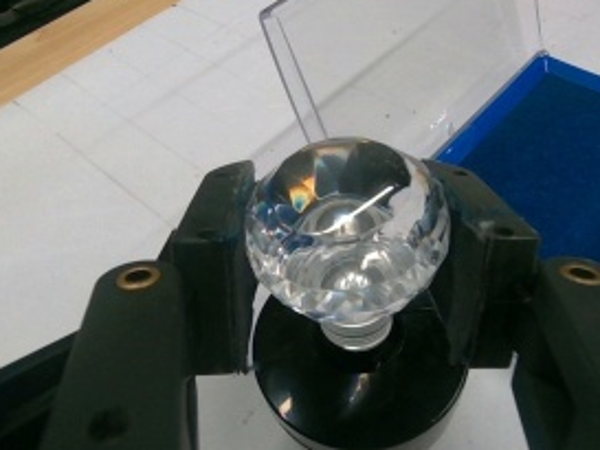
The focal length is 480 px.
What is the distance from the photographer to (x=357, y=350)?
9.7 cm

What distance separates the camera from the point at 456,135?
0.20 meters

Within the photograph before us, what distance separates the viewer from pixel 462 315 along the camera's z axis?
9.0cm

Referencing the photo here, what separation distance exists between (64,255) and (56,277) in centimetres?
1.1

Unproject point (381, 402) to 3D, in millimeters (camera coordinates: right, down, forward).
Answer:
(17, 37, 99)

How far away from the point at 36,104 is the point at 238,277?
24.6 centimetres

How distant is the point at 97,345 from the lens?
64 millimetres

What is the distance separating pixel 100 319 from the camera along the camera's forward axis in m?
0.07

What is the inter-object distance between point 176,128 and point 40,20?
5.803ft

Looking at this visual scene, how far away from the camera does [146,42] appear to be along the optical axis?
0.30 metres

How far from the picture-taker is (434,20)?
0.27m

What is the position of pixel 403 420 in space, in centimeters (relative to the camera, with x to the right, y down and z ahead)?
(2.1, 4.1, 9.7)

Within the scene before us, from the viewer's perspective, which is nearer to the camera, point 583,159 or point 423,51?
point 583,159

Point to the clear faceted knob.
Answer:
(346, 227)

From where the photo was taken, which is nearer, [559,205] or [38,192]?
[559,205]

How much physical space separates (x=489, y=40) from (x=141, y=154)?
0.20m

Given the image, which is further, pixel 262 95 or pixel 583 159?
pixel 262 95

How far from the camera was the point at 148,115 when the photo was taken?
0.845 ft
